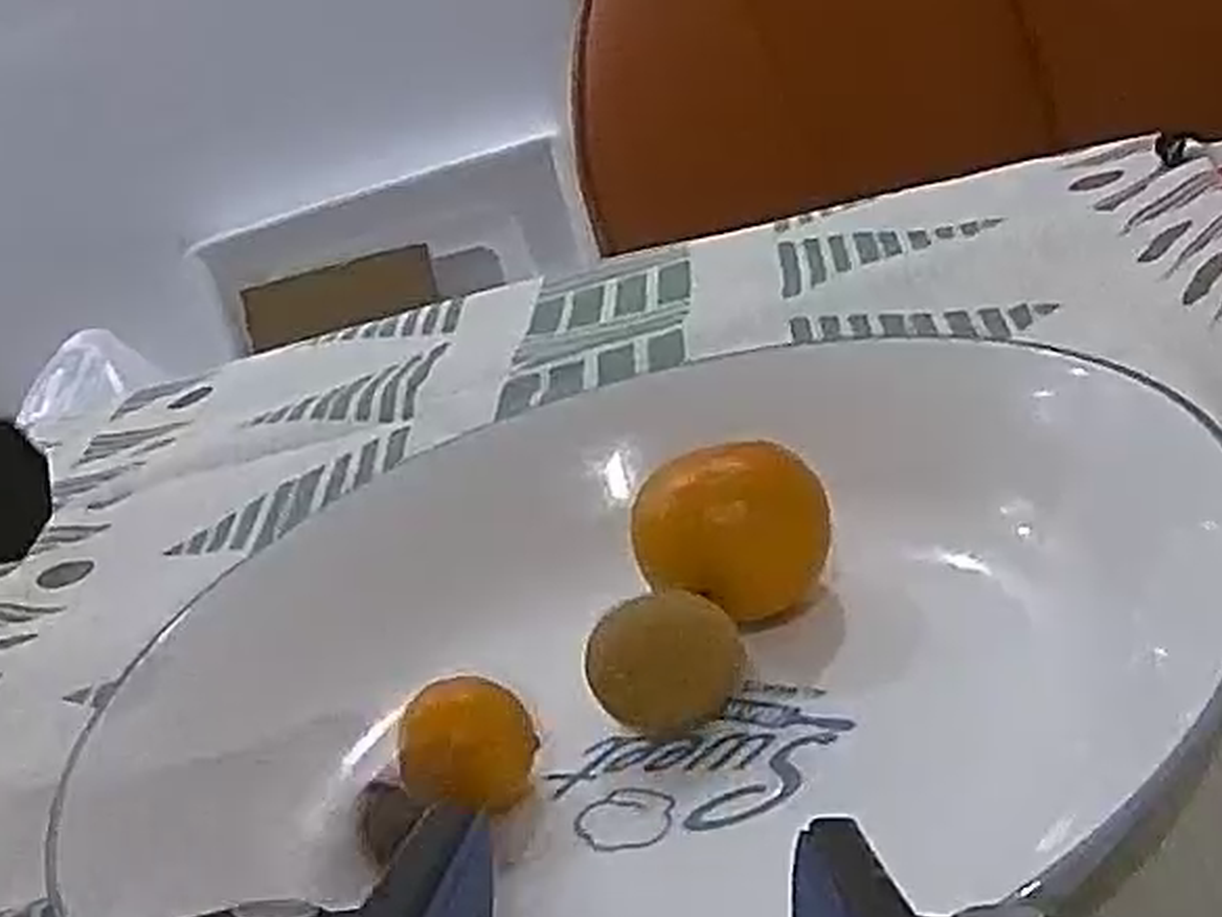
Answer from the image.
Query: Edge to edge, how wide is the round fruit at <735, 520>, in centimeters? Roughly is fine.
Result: 4
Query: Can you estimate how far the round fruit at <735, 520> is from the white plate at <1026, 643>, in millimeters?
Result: 60
